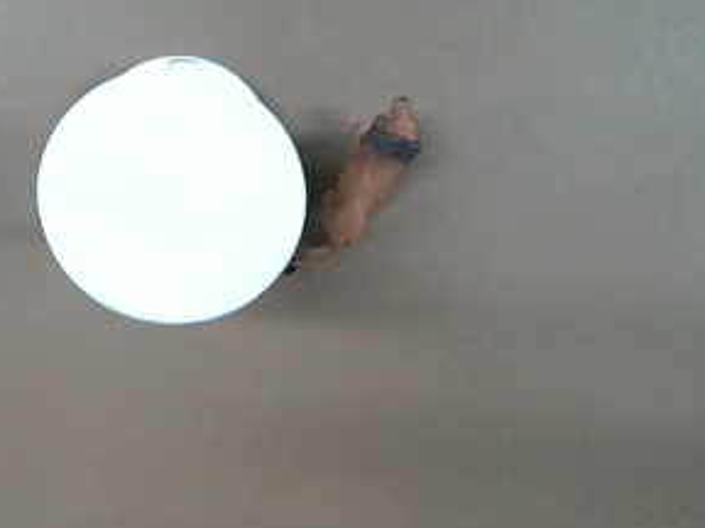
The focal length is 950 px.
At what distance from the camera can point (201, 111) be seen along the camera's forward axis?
411 mm

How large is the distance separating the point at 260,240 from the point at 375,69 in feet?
0.81

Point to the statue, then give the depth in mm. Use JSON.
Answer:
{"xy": [370, 179], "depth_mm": 579}

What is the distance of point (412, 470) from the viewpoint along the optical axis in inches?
26.38

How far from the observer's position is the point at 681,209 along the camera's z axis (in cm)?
67.5

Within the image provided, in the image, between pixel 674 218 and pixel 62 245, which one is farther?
pixel 674 218

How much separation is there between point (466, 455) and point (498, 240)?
151 millimetres

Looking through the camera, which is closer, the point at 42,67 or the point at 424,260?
the point at 42,67

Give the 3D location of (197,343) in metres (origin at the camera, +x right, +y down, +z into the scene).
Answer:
(-0.106, 0.054, 0.633)

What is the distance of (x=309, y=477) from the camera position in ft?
2.16

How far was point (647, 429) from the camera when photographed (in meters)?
0.69

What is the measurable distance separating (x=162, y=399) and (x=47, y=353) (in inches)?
3.32

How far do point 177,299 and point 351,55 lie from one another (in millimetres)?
278

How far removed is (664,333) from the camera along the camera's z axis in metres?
0.69

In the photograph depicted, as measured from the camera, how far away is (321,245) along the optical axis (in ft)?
2.08

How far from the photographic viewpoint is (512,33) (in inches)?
25.23

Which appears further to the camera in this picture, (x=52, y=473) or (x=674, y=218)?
(x=674, y=218)

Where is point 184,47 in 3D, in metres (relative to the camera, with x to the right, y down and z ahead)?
(-0.109, -0.139, 0.606)
